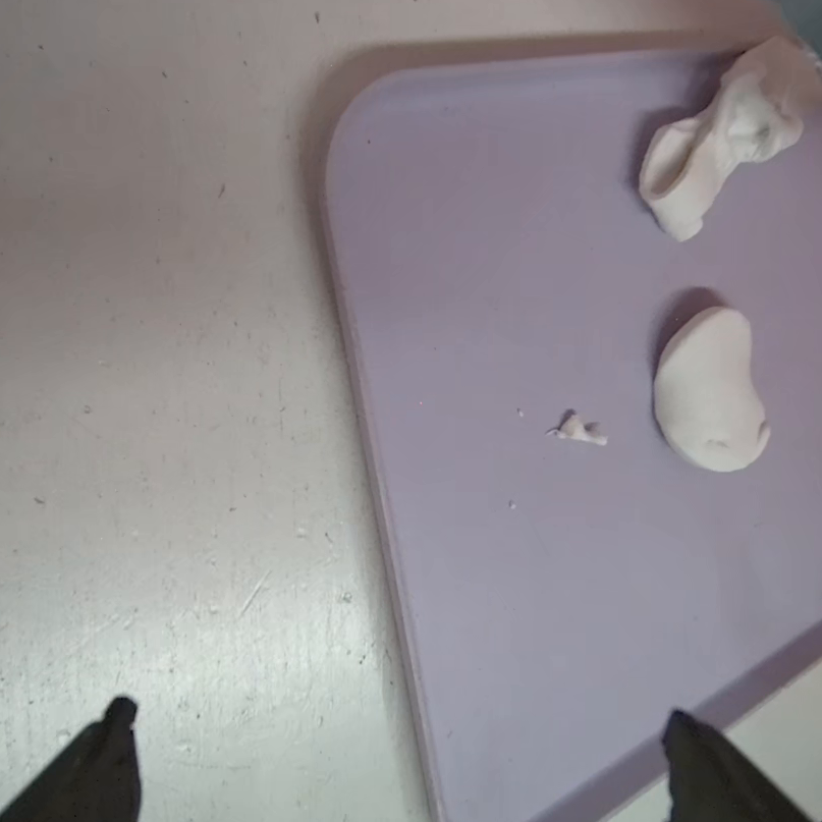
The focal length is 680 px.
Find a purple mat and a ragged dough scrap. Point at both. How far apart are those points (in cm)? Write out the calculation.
Purple mat: pixel (576, 622), depth: about 26.8 cm
Ragged dough scrap: pixel (718, 139), depth: about 26.6 cm
Gap in the image plane: about 18.5 cm
Depth gap = 26.8 - 26.6 = 0.2 cm
Straight-line distance = sqrt(gap in the image plane^2 + depth gap^2) = sqrt(18.5^2 + 0.2^2) = 18.5 cm
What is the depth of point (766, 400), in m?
0.313
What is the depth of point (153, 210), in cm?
18.6
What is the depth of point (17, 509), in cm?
17.6
